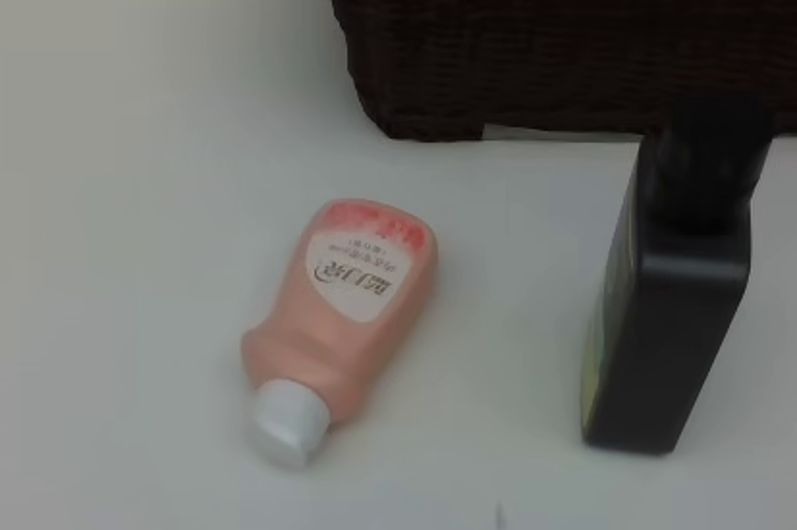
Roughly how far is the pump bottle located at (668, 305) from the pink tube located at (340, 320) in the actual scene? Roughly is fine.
about 0.12 metres

